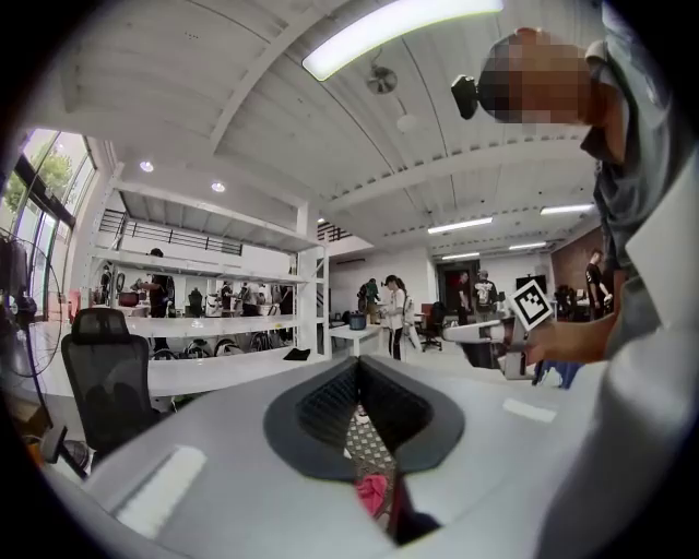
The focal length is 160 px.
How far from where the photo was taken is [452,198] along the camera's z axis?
2.445 metres

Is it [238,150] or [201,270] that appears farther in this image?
[238,150]

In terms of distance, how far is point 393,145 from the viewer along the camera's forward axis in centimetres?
154.3

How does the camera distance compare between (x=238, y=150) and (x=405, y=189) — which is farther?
(x=405, y=189)

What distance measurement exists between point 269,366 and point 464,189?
11.523 ft

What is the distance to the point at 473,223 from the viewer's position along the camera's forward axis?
8.058ft

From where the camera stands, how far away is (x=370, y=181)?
7.271ft

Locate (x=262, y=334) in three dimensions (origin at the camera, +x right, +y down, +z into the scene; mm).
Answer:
(-1366, 884, 2245)

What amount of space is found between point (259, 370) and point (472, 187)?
142.23 inches

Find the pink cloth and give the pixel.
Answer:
[372,492]

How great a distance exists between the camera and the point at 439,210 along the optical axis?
113.73 inches

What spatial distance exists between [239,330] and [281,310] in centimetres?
303.5

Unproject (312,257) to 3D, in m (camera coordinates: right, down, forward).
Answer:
(-0.557, -0.279, 2.268)

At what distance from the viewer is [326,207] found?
8.524 ft

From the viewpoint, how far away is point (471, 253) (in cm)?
448.7

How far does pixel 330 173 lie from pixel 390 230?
235.1cm

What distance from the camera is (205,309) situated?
179.21 inches

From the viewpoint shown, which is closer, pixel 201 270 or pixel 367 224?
pixel 201 270
